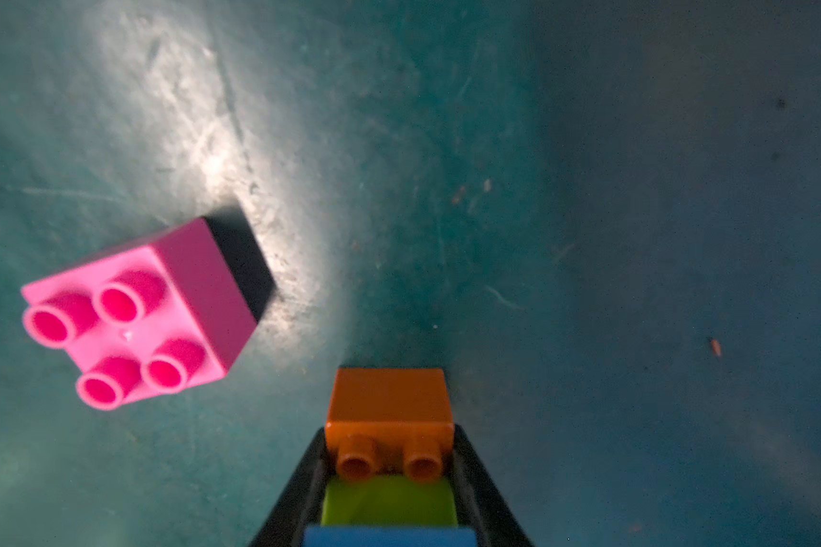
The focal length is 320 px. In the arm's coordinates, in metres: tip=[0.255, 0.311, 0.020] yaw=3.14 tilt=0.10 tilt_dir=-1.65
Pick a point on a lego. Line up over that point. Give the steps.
Lego: at (148, 318)
Going straight down, the gripper lands at: (395, 431)
Offset right in the image ≈ -0.053 m
Offset up in the image ≈ 0.049 m
Image right, in the arm's axes = (cos(yaw), sin(yaw)) = (cos(3.14), sin(3.14)) = (-1.000, 0.002)
Image up, in the arm's axes = (-sin(yaw), cos(yaw)) = (-0.002, -1.000)
Move = offset right · image right + offset up · image up = -0.053 · (-1.000, 0.002) + 0.049 · (-0.002, -1.000) = (0.053, -0.049) m
Target = tip + move = (0.255, 0.311) + (0.053, -0.049) = (0.308, 0.262) m
Length of the move = √(0.053² + (-0.049)²) = 0.072 m
Lined up before moving (within 0.02 m)? 0.072 ≥ 0.02, so no
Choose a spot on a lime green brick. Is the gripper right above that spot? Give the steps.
Lime green brick: at (387, 501)
Going straight down, the gripper lands at: (395, 431)
Offset right in the image ≈ -0.003 m
Offset up in the image ≈ 0.010 m (measured in the arm's xy plane; from this camera angle, the point appears below the landing spot)
Image right, in the arm's axes = (cos(yaw), sin(yaw)) = (cos(3.14), sin(3.14)) = (-1.000, 0.002)
Image up, in the arm's axes = (-sin(yaw), cos(yaw)) = (-0.002, -1.000)
Move = offset right · image right + offset up · image up = -0.003 · (-1.000, 0.002) + 0.010 · (-0.002, -1.000) = (0.003, -0.010) m
Target = tip + move = (0.255, 0.311) + (0.003, -0.010) = (0.258, 0.301) m
Length of the move = √(0.003² + (-0.010)²) = 0.010 m
Lined up (within 0.02 m)? 0.010 < 0.02, so yes
